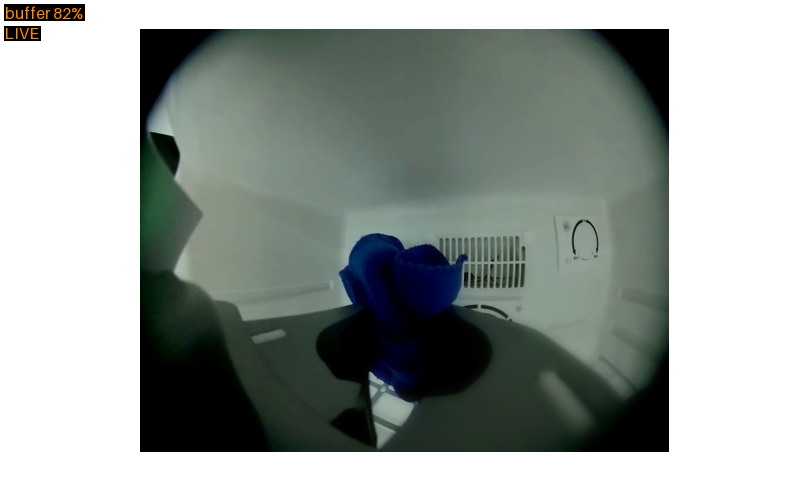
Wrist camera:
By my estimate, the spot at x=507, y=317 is 80 mm from the camera.
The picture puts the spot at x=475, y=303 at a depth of 94 mm.
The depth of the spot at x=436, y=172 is 81 mm.
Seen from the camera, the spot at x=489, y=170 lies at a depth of 71 mm.
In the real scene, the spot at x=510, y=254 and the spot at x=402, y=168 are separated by 112 mm, point to point.
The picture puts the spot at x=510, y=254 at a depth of 90 mm.
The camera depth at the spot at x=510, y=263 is 88 mm.
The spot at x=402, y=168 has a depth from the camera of 78 mm.
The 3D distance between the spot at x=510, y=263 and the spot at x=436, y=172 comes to 97 mm.
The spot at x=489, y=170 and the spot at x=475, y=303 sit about 108 mm from each other.
